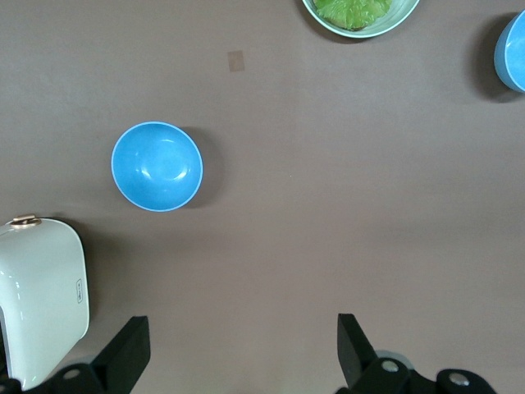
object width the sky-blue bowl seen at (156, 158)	13.4 cm.
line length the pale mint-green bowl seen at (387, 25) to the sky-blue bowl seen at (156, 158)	41.1 cm.
